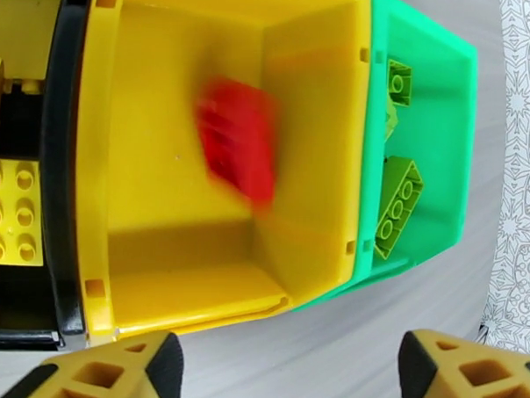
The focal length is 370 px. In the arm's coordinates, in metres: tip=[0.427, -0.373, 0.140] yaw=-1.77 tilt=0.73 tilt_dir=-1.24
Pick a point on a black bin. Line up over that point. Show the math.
Black bin: pixel (67, 181)
Where the gripper would land: (144, 243)
Offset right in the image ≈ -0.045 m
Offset up in the image ≈ 0.046 m
Image right, in the arm's axes = (cos(yaw), sin(yaw)) = (cos(-1.77), sin(-1.77)) = (-0.198, -0.980)
Image up, in the arm's axes = (-sin(yaw), cos(yaw)) = (0.980, -0.198)
Move = offset right × image right + offset up × image up = -0.045 × (-0.198, -0.980) + 0.046 × (0.980, -0.198) = (0.054, 0.035) m
New position = tip + move = (0.427, -0.373) + (0.054, 0.035) = (0.481, -0.338) m
Distance to move = √(0.054² + 0.035²) = 0.064 m
Lined up before moving (within 0.02 m)? 0.064 ≥ 0.02, so no
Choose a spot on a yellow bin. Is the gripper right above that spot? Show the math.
Yellow bin: pixel (181, 292)
Where the gripper would land: (144, 243)
Offset right in the image ≈ 0.010 m
Offset up in the image ≈ -0.021 m
Image right, in the arm's axes = (cos(yaw), sin(yaw)) = (cos(-1.77), sin(-1.77)) = (-0.198, -0.980)
Image up, in the arm's axes = (-sin(yaw), cos(yaw)) = (0.980, -0.198)
Move = offset right × image right + offset up × image up = 0.010 × (-0.198, -0.980) + (-0.021) × (0.980, -0.198) = (-0.023, -0.006) m
New position = tip + move = (0.427, -0.373) + (-0.023, -0.006) = (0.404, -0.379) m
Distance to move = √((-0.023)² + (-0.006)²) = 0.024 m
Lined up (within 0.02 m)? 0.024 ≥ 0.02, so no
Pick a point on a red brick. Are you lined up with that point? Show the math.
Red brick: pixel (238, 138)
Where the gripper would land: (144, 243)
Offset right in the image ≈ 0.041 m
Offset up in the image ≈ 0.055 m
Image right, in the arm's axes = (cos(yaw), sin(yaw)) = (cos(-1.77), sin(-1.77)) = (-0.198, -0.980)
Image up, in the arm's axes = (-sin(yaw), cos(yaw)) = (0.980, -0.198)
Move = offset right × image right + offset up × image up = 0.041 × (-0.198, -0.980) + 0.055 × (0.980, -0.198) = (0.046, -0.051) m
New position = tip + move = (0.427, -0.373) + (0.046, -0.051) = (0.473, -0.424) m
Distance to move = √(0.046² + (-0.051)²) = 0.069 m
Lined up (within 0.02 m)? 0.069 ≥ 0.02, so no
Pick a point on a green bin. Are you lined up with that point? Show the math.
Green bin: pixel (442, 94)
Where the gripper would land: (144, 243)
Offset right in the image ≈ 0.191 m
Offset up in the image ≈ 0.088 m
Image right, in the arm's axes = (cos(yaw), sin(yaw)) = (cos(-1.77), sin(-1.77)) = (-0.198, -0.980)
Image up, in the arm's axes = (-sin(yaw), cos(yaw)) = (0.980, -0.198)
Move = offset right × image right + offset up × image up = 0.191 × (-0.198, -0.980) + 0.088 × (0.980, -0.198) = (0.048, -0.205) m
New position = tip + move = (0.427, -0.373) + (0.048, -0.205) = (0.475, -0.578) m
Distance to move = √(0.048² + (-0.205)²) = 0.211 m
Lined up (within 0.02 m)? 0.211 ≥ 0.02, so no
